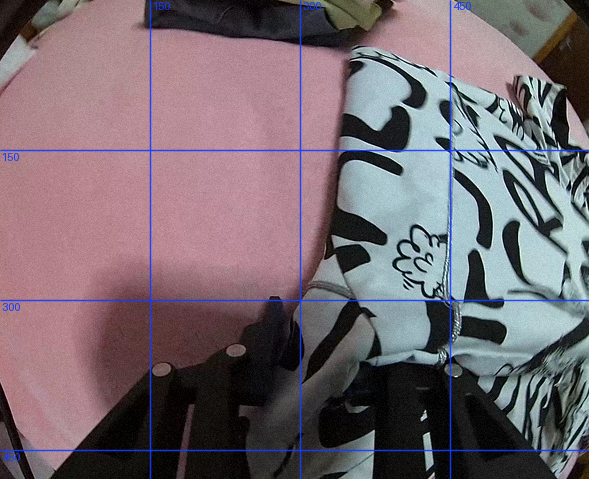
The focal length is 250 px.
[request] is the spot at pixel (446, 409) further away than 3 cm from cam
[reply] yes
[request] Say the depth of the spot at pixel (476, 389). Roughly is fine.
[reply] The range from the camera to the spot at pixel (476, 389) is 5 cm.
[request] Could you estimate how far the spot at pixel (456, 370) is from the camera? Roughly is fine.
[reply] From the lens, the spot at pixel (456, 370) is about 6 cm away.
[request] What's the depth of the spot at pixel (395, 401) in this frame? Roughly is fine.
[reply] The spot at pixel (395, 401) has a depth from the camera of 6 cm.
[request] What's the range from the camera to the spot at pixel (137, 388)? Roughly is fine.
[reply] Relative to the camera, the spot at pixel (137, 388) sits at a depth of 6 cm.
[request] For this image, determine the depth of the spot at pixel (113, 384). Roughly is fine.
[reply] From the lens, the spot at pixel (113, 384) is about 9 cm away.
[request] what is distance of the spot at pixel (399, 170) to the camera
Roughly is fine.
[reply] The z-distance from the camera to the spot at pixel (399, 170) is 14 cm.
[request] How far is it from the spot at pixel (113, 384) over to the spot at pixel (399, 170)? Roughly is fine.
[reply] The real-world distance between the spot at pixel (113, 384) and the spot at pixel (399, 170) is approximately 21 cm.
